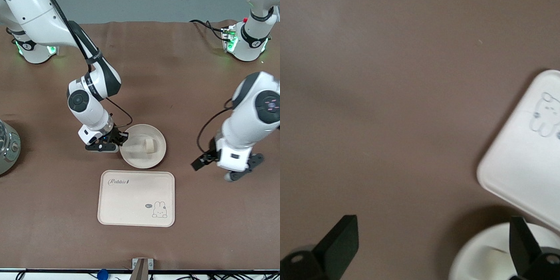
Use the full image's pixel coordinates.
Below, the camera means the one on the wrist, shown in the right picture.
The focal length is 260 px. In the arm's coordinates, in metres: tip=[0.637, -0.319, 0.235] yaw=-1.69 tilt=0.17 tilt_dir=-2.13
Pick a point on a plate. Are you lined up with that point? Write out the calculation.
Plate: pixel (467, 271)
Where the gripper would land: (419, 149)
Offset right in the image ≈ 0.076 m
Offset up in the image ≈ -0.220 m
Image right, in the arm's axes = (cos(yaw), sin(yaw)) = (cos(-1.69), sin(-1.69)) = (-0.119, -0.993)
Image up, in the arm's axes = (-sin(yaw), cos(yaw)) = (0.993, -0.119)
Move = offset right * image right + offset up * image up = 0.076 * (-0.119, -0.993) + (-0.220) * (0.993, -0.119) = (-0.228, -0.049) m
Goal = tip + move = (0.637, -0.319) + (-0.228, -0.049) = (0.409, -0.368) m
Distance to move = sqrt((-0.228)^2 + (-0.049)^2) = 0.233 m
Lined up (within 0.02 m)? 0.233 >= 0.02, so no
